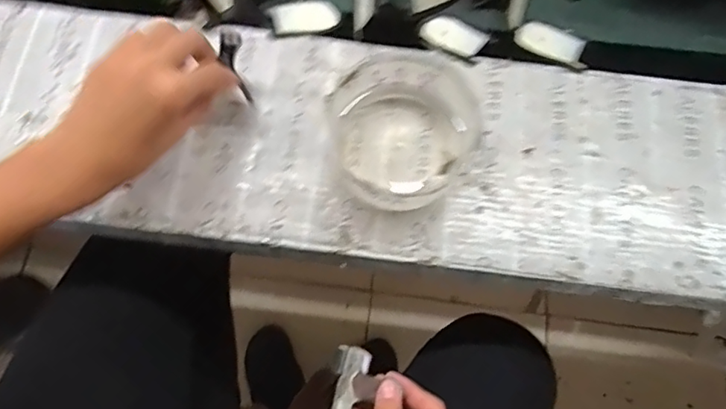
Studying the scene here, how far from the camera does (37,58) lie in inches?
19.43

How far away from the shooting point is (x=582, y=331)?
1259 millimetres

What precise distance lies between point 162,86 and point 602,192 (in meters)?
0.354

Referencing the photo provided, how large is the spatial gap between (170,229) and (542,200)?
0.305 m

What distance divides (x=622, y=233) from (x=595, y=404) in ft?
3.002

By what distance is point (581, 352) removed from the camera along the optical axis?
1.246 m

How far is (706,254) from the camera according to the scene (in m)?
0.449

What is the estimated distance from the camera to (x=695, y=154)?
478 millimetres

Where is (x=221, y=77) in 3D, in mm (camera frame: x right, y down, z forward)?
(-107, -97, 422)

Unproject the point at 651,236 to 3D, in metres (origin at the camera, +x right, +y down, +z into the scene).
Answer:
(0.235, 0.026, 0.452)

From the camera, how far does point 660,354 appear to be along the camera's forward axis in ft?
4.062

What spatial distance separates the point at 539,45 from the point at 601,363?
37.34 inches

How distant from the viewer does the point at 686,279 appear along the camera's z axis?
44.4 centimetres

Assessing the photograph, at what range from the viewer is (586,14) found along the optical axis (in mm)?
548

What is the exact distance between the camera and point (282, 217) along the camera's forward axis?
45.3 cm

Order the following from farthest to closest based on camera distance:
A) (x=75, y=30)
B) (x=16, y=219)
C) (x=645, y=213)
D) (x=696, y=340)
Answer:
(x=696, y=340) → (x=75, y=30) → (x=645, y=213) → (x=16, y=219)

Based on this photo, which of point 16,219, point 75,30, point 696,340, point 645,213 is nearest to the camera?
point 16,219

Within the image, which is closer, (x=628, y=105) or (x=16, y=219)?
(x=16, y=219)

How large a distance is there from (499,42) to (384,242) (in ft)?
0.738

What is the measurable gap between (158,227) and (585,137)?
14.42 inches

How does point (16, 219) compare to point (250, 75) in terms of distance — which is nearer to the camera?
point (16, 219)

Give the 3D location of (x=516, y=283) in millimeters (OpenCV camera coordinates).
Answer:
(353, 182, 1275)
